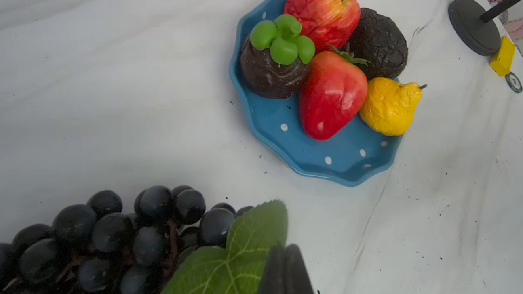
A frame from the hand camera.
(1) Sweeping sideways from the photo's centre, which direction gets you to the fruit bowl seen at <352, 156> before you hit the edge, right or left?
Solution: right
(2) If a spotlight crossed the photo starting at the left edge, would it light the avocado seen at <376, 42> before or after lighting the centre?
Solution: after
